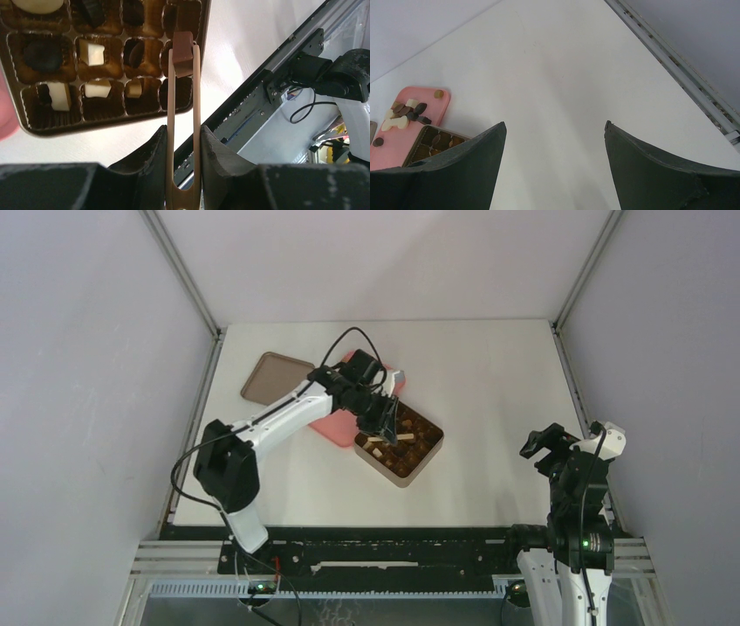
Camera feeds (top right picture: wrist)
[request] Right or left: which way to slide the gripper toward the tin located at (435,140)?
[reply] left
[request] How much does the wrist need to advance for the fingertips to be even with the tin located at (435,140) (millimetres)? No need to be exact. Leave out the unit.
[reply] 127
